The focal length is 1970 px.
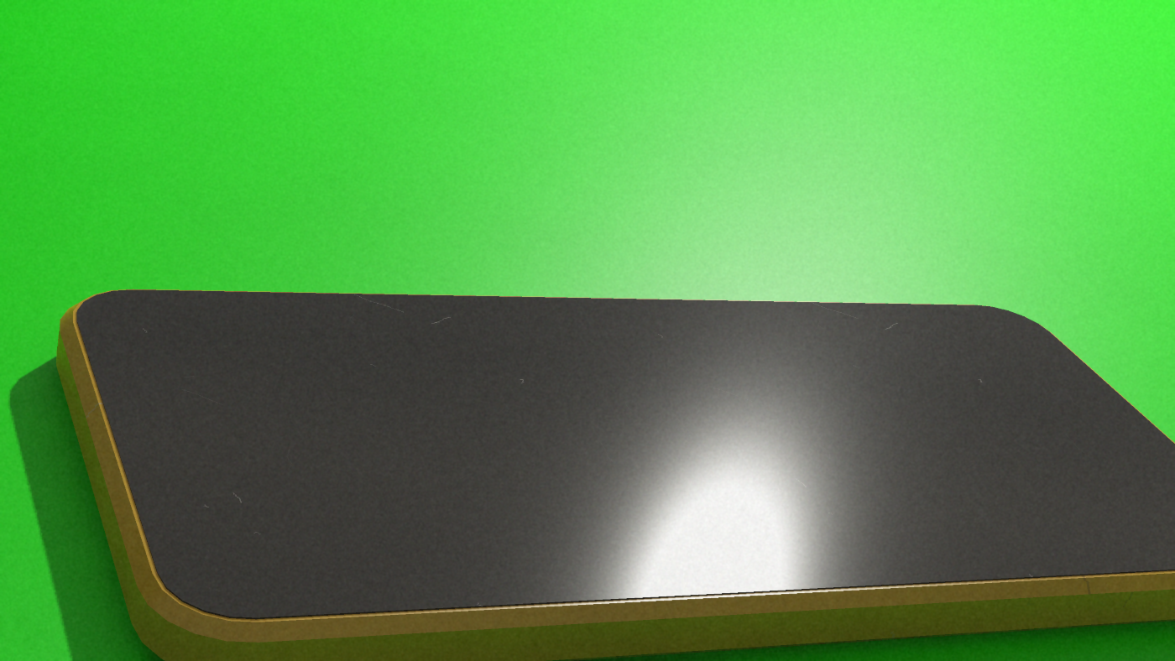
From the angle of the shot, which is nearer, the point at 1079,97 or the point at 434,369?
the point at 434,369

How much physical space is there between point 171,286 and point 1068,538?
131 millimetres

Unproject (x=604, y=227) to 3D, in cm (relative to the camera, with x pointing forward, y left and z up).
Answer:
(33.9, -0.3, 1.8)

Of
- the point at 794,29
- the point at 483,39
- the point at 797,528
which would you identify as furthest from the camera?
the point at 794,29

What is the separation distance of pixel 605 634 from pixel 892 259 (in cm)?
14.8

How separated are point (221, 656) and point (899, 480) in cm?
10.0

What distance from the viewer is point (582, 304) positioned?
0.29 metres

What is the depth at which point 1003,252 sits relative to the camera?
0.37 m

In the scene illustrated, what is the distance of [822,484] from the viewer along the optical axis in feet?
0.85

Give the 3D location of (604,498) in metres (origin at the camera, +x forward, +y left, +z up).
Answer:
(0.243, -0.002, -0.021)

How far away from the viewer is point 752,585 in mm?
233

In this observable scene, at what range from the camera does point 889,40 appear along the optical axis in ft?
1.56

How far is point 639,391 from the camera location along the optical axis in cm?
27.0

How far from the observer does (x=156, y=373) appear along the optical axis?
0.25 metres

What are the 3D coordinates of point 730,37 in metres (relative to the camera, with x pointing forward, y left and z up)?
(0.451, -0.033, 0.067)

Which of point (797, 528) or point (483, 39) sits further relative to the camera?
point (483, 39)

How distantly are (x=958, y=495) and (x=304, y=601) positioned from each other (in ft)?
0.32

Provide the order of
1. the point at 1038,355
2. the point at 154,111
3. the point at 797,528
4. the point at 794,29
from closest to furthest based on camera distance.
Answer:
the point at 797,528
the point at 1038,355
the point at 154,111
the point at 794,29

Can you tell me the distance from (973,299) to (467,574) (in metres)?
0.15

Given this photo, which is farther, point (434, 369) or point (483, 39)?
point (483, 39)

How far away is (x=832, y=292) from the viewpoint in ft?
1.10

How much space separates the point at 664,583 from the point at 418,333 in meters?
0.06

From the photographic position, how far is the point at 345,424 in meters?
0.25
